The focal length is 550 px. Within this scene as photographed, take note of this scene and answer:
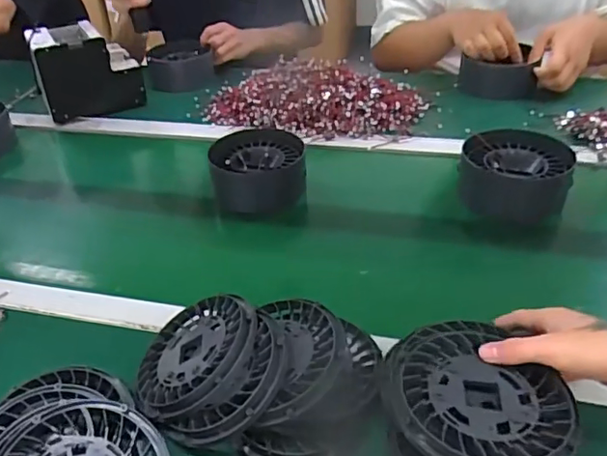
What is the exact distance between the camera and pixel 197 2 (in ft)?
4.522

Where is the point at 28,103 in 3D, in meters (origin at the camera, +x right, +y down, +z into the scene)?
(-0.632, -0.285, 1.231)

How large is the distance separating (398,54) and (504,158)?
57.2cm

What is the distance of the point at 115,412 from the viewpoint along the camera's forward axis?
42.8 centimetres

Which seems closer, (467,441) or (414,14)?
(467,441)

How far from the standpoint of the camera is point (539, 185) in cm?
77.3

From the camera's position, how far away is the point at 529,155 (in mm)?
795

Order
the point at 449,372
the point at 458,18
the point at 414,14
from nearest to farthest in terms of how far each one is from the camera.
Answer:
the point at 449,372 → the point at 458,18 → the point at 414,14

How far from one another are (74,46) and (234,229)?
50.2cm

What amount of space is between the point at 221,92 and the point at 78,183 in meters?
0.394

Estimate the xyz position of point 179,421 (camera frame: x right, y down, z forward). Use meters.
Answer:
(-0.107, 0.168, 0.474)

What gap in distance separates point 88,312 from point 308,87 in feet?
1.889

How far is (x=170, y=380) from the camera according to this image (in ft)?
1.618

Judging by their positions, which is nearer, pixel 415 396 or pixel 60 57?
pixel 415 396

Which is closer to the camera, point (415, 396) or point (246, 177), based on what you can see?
point (415, 396)

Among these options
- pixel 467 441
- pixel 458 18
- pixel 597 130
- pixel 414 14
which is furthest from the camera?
pixel 414 14

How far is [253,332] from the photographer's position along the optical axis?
19.52 inches

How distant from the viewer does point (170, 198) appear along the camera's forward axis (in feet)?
4.561

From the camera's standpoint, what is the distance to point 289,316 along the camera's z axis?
0.533 metres

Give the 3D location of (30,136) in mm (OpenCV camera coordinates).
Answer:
(-550, -184, 1080)

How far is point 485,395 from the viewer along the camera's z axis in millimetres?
434

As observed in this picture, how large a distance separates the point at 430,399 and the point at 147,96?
0.934 meters

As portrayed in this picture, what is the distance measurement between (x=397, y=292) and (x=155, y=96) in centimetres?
67.0
